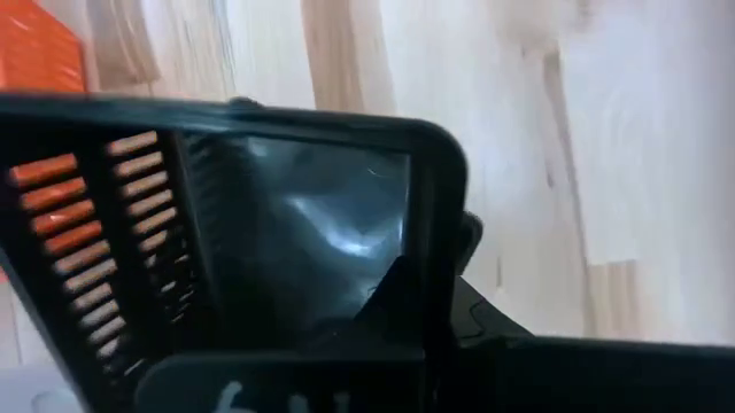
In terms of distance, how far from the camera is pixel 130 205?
0.155 m

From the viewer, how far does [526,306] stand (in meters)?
0.199

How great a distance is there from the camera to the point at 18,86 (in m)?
0.178

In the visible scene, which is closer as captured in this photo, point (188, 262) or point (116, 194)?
point (116, 194)

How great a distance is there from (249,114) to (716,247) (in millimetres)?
232

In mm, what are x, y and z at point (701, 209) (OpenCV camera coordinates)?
(168, 1, 187)

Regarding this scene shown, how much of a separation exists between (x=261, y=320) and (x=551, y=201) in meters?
0.167

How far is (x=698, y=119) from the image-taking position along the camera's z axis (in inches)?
7.32

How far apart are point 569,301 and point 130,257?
213mm

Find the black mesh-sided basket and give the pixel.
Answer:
(231, 252)

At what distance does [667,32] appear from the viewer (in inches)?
7.34

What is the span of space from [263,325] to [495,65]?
0.186 meters

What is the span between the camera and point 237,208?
187mm

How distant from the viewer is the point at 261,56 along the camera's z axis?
21.2 centimetres

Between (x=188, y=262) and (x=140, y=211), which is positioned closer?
(x=140, y=211)

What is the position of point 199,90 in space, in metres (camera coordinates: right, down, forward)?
(-0.099, -0.069, 0.217)

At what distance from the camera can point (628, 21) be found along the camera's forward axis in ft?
0.618

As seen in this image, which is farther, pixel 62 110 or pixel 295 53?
pixel 295 53
